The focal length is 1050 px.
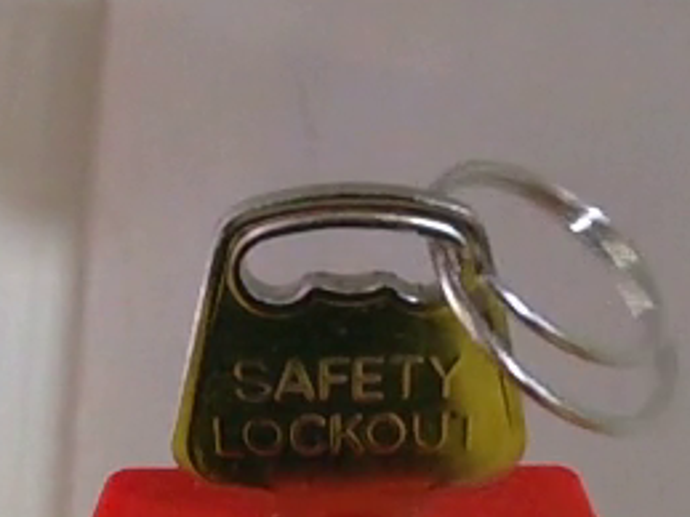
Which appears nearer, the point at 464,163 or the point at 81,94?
the point at 464,163

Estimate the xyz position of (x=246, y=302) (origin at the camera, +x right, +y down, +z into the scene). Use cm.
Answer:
(-0.7, 0.3, 7.8)

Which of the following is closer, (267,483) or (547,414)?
(267,483)

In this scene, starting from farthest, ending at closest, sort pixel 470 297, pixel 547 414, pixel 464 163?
pixel 464 163, pixel 547 414, pixel 470 297

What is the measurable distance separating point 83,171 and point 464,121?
33.5 cm

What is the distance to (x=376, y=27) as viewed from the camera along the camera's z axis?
37.0 centimetres

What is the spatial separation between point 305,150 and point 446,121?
0.275 ft

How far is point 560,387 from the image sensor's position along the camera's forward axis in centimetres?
28.3

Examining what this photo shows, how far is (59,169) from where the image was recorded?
1.961 feet

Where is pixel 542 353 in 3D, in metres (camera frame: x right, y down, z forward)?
(0.054, 0.026, 0.289)

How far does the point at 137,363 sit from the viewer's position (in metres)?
0.515

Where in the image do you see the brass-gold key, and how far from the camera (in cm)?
(334, 382), 7.9 cm

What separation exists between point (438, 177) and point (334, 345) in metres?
0.261

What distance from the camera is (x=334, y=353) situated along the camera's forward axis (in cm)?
7.9

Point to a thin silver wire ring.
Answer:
[560, 302]

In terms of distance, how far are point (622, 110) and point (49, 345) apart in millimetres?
413

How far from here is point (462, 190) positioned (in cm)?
32.3

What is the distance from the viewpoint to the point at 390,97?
0.359 metres

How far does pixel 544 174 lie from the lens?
0.967ft
